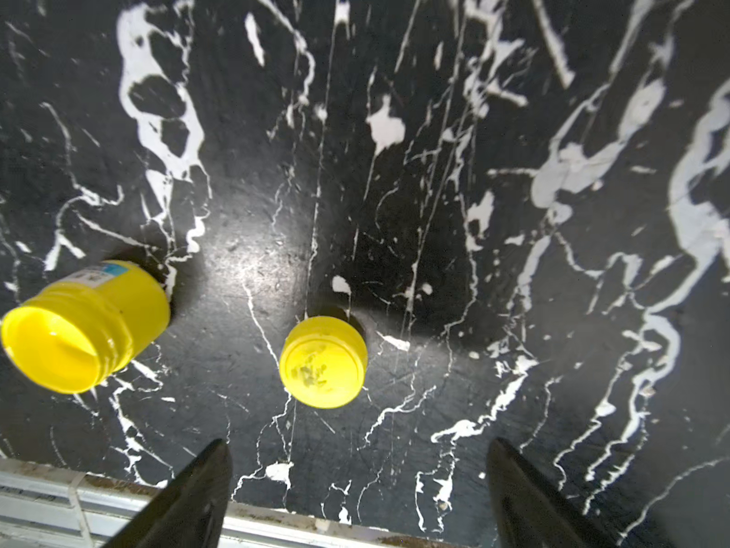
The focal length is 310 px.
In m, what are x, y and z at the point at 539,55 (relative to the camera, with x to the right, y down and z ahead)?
(0.047, -0.055, 0.085)

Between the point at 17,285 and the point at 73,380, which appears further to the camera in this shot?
the point at 17,285

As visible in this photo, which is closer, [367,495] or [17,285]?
[17,285]

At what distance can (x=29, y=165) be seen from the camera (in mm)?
104

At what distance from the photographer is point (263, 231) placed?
0.108 meters

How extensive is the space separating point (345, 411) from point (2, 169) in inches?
5.97

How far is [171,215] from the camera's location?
4.24 inches

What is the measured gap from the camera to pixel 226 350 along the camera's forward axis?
0.418ft

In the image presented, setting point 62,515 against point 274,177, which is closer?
point 274,177

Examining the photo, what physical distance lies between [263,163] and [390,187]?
4.2 centimetres

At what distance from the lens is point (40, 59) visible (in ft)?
0.303

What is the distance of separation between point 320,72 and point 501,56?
51mm

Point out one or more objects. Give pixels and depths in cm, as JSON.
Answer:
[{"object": "paint jar", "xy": [82, 327], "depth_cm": 9.0}]

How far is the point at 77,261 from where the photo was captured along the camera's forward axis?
4.59 inches

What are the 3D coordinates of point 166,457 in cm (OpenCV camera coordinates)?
(-10.2, 8.8, 15.4)

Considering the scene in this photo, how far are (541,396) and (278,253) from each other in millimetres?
117

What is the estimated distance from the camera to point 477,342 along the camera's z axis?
0.118m

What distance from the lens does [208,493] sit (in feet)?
0.232
